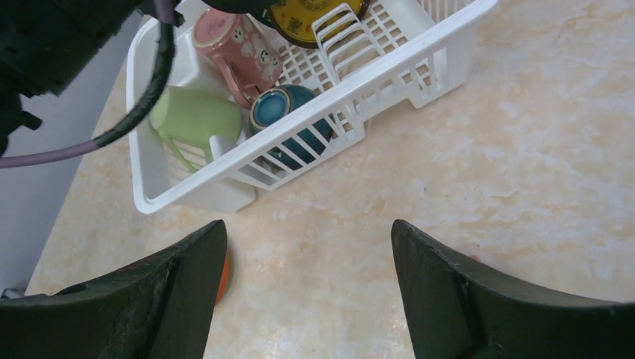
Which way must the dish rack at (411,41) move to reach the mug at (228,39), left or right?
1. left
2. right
1
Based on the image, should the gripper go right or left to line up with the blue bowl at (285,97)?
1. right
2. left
2
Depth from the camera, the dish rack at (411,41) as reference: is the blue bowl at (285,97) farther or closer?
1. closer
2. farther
2
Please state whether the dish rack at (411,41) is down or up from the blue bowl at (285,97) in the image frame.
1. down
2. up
2
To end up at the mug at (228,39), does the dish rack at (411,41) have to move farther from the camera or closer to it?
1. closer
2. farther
2
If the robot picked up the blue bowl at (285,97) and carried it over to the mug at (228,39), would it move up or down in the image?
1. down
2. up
2
